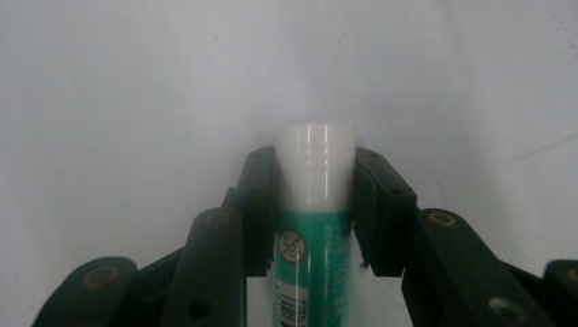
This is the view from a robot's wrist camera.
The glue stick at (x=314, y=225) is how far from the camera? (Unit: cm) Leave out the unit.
7.7
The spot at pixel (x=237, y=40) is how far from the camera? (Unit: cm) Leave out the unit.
10.9
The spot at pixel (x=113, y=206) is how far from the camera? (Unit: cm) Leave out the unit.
11.0
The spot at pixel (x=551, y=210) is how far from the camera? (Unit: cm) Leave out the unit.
11.1
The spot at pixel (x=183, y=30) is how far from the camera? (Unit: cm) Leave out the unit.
10.8
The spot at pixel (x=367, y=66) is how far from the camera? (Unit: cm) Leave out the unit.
10.9
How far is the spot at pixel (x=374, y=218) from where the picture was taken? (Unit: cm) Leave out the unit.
7.3
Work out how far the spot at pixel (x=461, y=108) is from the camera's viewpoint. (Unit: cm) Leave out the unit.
11.0
